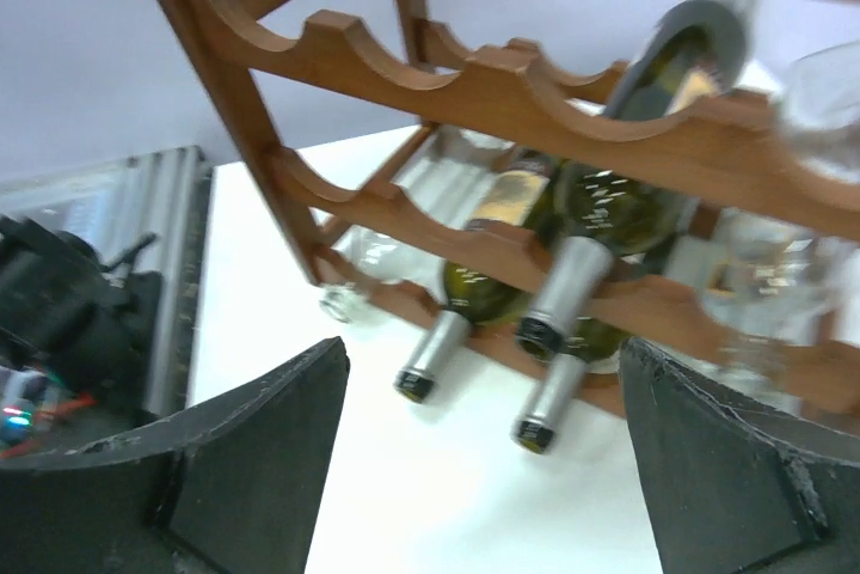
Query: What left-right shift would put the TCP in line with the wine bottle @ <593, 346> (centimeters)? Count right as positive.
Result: 7.8
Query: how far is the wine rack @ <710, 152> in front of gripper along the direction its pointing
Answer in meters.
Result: 0.083
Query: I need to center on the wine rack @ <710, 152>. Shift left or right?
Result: right
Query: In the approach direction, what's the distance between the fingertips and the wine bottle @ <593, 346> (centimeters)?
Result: 12.2
